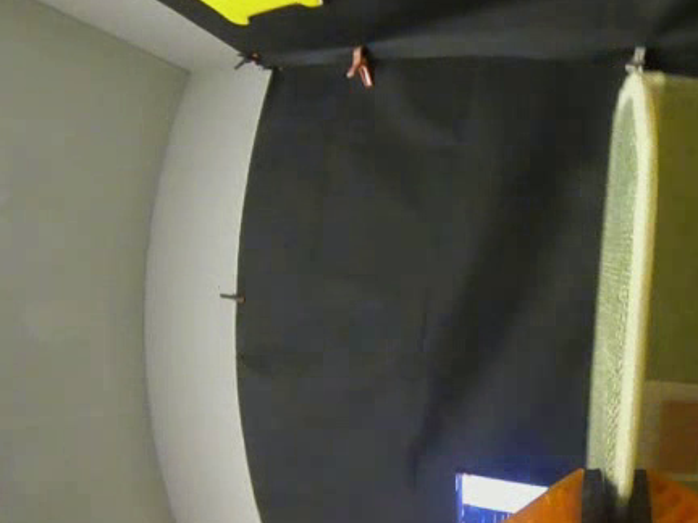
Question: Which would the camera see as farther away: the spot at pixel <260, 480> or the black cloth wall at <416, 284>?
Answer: the spot at pixel <260, 480>

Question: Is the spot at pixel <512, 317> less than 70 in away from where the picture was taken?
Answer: yes

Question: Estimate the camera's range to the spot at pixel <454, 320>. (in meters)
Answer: 1.139 m

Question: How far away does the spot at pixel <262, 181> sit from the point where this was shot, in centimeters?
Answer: 163.1 cm

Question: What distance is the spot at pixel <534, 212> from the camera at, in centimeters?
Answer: 101.7 cm

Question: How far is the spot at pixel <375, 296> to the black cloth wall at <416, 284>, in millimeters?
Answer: 125 mm

